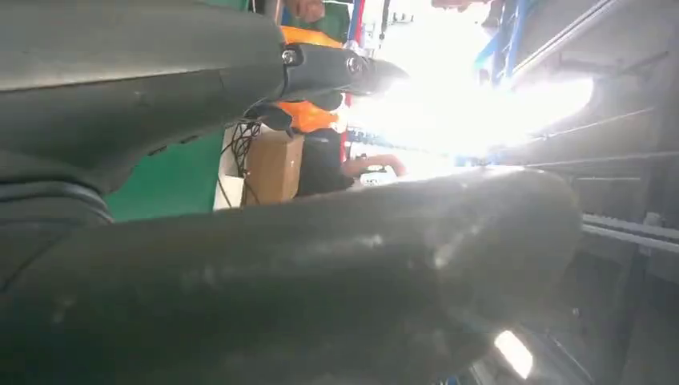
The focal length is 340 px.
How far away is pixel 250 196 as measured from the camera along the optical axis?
40.43 inches

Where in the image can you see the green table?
(167, 180)
